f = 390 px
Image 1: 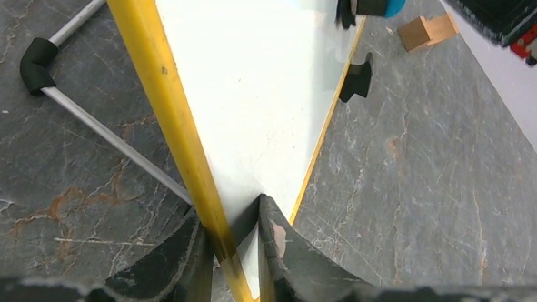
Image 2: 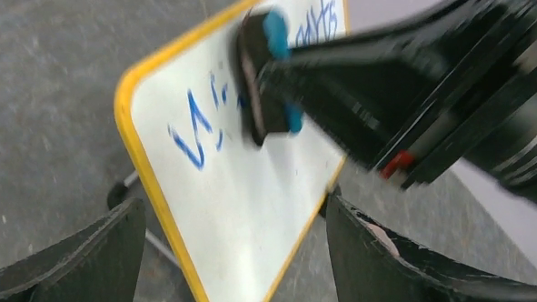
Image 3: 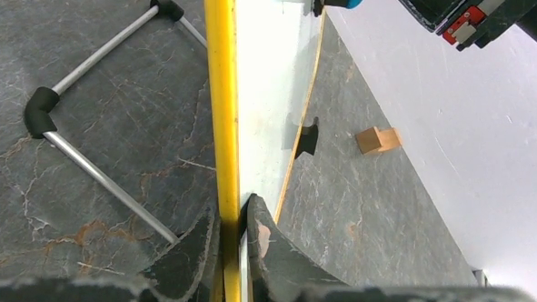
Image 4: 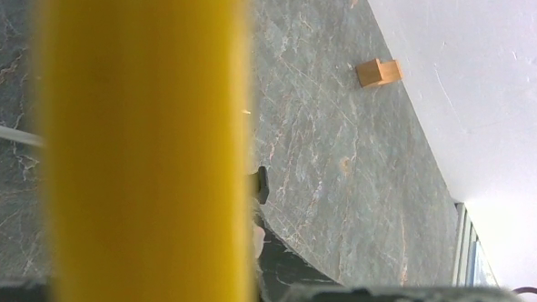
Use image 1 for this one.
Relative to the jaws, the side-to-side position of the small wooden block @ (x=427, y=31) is 7.3 in to the right.
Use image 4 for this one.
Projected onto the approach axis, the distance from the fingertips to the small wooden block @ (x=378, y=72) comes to 10.5 in.
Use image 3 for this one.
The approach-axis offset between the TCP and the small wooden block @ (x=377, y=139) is 8.7 in.
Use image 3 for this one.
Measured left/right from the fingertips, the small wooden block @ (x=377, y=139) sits 6.4 in to the right.
